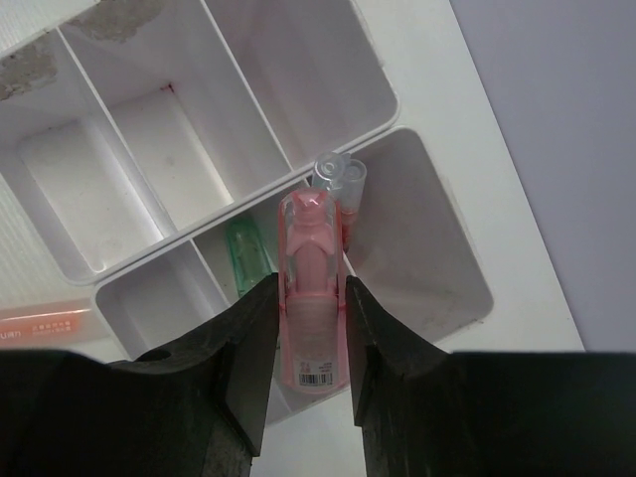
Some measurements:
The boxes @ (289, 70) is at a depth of 206 mm.
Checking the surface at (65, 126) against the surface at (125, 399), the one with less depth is the surface at (125, 399).
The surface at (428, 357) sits 74 mm from the camera.
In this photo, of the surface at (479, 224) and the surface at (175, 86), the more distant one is the surface at (479, 224).
